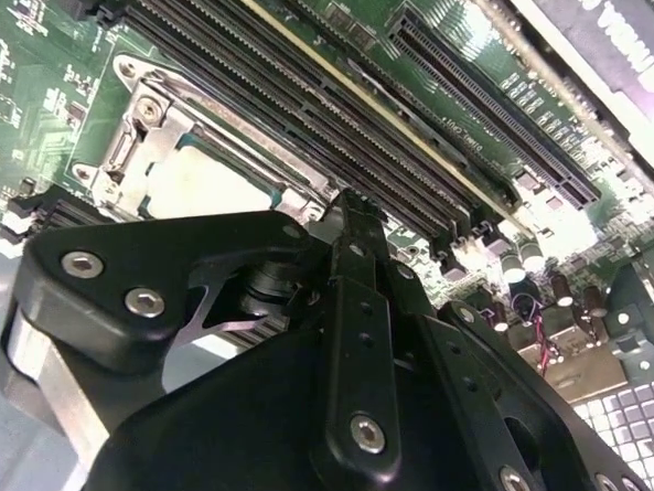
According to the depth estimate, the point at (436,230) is 17.0 centimeters from the camera.
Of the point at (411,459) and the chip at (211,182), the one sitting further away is the chip at (211,182).
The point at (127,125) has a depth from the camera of 15.3 centimeters.
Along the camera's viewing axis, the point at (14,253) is 19.1 centimeters out.
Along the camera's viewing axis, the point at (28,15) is 13.7 centimeters out.
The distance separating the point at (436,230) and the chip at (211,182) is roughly 8.8 centimeters.
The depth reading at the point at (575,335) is 18.4 centimeters.
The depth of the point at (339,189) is 16.3 centimeters.
